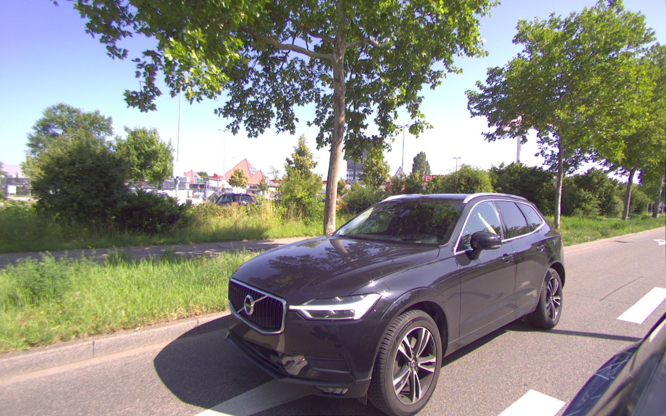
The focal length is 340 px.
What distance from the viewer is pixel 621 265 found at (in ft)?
28.9

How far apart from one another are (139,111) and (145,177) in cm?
2833

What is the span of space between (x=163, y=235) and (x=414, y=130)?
8.97m

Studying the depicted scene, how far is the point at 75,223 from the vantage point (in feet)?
35.8

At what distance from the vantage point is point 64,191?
434 inches

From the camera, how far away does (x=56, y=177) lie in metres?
11.2

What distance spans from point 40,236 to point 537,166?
112ft

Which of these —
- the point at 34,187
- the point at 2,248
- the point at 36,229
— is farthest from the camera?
the point at 34,187

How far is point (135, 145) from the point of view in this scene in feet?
98.6

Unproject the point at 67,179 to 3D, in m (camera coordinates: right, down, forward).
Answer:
(-8.45, -0.78, 11.15)

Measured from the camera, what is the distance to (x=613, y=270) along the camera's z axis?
812 centimetres

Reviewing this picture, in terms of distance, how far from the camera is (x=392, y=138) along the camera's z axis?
930cm

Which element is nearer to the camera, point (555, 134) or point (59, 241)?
point (59, 241)

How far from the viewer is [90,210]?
1134cm

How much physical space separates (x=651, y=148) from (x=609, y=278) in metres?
22.6

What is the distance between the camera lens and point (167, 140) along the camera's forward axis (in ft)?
105

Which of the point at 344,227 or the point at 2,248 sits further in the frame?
the point at 2,248

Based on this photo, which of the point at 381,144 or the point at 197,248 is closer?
the point at 381,144

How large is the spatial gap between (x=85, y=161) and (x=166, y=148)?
896 inches

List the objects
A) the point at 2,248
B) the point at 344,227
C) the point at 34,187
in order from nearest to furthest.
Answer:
the point at 344,227, the point at 2,248, the point at 34,187

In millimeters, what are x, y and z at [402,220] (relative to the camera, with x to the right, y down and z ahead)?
(1043, 224, 4838)

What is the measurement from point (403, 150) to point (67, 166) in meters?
44.1

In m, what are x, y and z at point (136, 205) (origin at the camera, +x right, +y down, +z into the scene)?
(-6.46, 0.04, 11.56)
